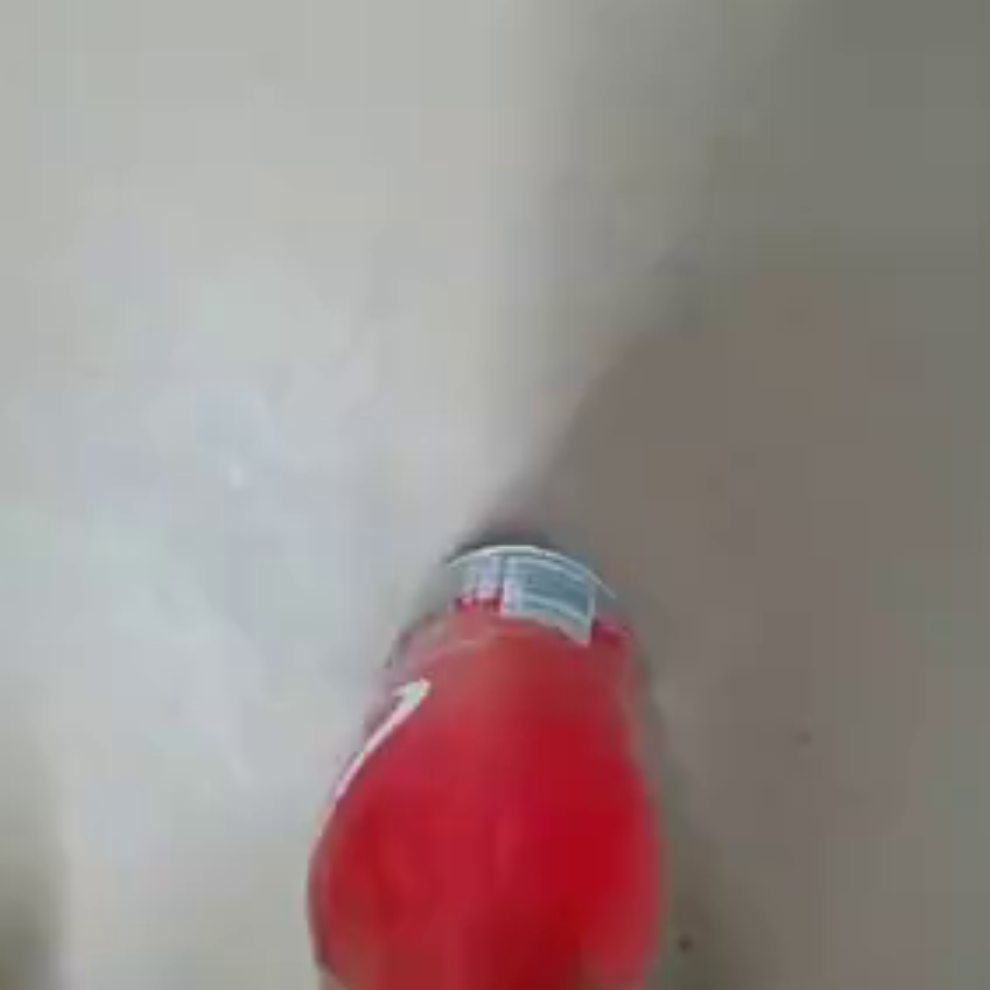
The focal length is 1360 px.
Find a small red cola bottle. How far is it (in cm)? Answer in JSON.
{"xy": [488, 872], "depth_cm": 16.7}
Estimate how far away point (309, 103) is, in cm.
27.9
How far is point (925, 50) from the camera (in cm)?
26.7
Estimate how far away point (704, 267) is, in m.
0.282
